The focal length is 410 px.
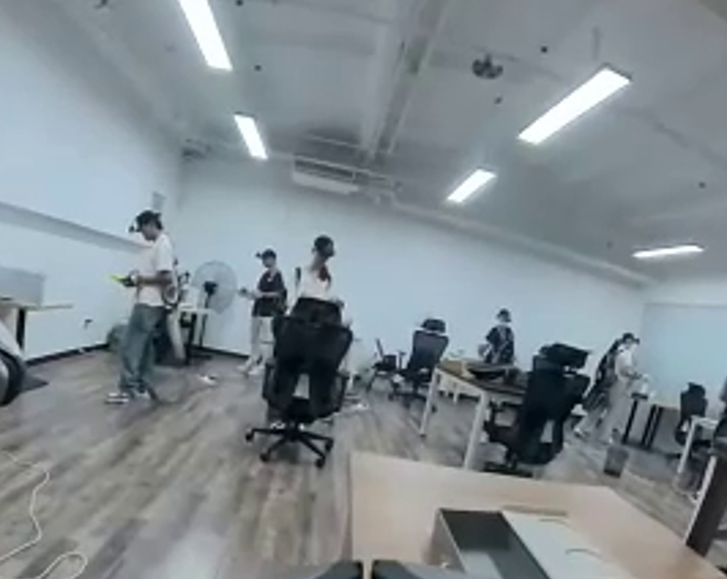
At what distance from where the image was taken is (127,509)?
5.354 ft

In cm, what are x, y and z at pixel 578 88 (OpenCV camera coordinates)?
(135.5, -132.1, 242.4)

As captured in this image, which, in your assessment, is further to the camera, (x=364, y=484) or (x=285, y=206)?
(x=285, y=206)

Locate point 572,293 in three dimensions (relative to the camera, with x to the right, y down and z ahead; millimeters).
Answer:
(3278, -2, 6139)

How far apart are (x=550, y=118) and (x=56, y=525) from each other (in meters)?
3.823

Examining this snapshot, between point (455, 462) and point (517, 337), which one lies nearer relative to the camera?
point (455, 462)

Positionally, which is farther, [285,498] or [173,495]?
[285,498]

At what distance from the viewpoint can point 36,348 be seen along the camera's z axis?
3442 mm

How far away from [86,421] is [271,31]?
11.717ft

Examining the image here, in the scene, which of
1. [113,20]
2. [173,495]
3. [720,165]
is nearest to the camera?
[173,495]

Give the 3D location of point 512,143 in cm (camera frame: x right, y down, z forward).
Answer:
(181.3, -183.1, 491.8)

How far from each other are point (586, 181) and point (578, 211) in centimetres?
85.3

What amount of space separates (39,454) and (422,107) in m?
4.762

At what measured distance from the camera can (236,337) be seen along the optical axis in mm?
5765

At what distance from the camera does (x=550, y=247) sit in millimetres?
6063

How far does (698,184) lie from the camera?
4472 mm

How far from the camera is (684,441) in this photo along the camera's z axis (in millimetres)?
4329

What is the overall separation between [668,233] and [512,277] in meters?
2.696

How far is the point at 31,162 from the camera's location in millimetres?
3044

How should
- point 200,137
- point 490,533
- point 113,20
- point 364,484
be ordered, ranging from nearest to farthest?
point 490,533
point 364,484
point 113,20
point 200,137

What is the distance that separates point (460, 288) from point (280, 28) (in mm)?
4133

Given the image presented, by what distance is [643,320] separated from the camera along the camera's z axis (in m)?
6.085

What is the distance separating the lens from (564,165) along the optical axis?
5083 mm
